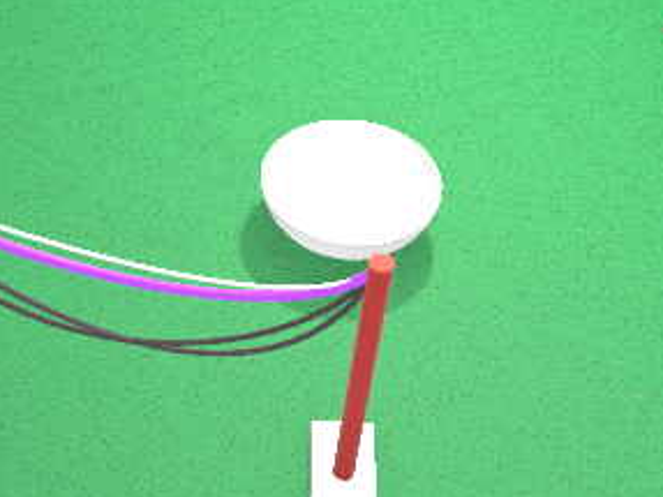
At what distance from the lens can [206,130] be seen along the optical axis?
1690 millimetres

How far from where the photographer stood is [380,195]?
1.64 m

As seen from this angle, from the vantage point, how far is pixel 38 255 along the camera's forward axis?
3.863 ft

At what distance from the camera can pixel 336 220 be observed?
1609 mm
